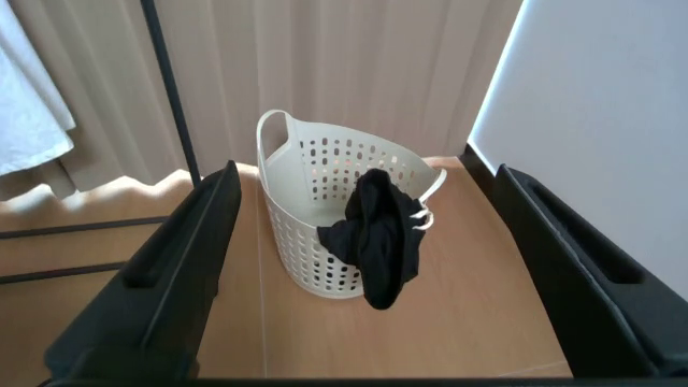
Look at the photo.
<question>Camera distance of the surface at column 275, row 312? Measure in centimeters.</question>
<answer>91.0 centimeters.</answer>
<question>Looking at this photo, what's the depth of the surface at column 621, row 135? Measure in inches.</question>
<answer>Looks like 32.0 inches.</answer>
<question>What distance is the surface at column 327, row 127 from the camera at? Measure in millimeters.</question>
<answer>Around 977 millimeters.</answer>
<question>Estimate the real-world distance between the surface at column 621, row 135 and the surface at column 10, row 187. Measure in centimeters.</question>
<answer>approx 172.1 centimeters</answer>
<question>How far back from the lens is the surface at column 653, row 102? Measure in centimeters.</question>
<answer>Estimated at 74.2 centimeters.</answer>
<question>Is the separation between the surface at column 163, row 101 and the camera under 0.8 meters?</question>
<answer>No</answer>
